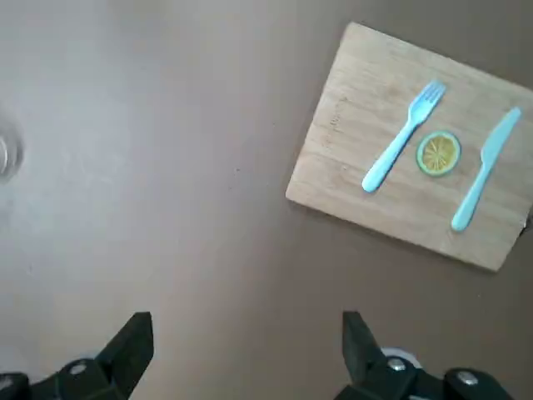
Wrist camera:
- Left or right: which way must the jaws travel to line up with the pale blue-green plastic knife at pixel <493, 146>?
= right
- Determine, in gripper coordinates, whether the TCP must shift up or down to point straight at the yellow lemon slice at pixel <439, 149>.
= up
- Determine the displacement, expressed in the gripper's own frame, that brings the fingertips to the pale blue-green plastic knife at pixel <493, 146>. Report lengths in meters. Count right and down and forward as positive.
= [0.310, -0.096, 0.288]
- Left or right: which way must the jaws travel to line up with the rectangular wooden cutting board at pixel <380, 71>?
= right
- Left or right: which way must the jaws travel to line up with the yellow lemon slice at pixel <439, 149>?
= right
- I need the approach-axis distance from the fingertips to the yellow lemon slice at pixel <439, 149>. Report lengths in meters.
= 0.288
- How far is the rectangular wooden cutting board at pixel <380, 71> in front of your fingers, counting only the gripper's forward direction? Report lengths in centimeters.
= 28.1
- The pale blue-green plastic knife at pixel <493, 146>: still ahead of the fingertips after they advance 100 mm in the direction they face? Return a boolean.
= true
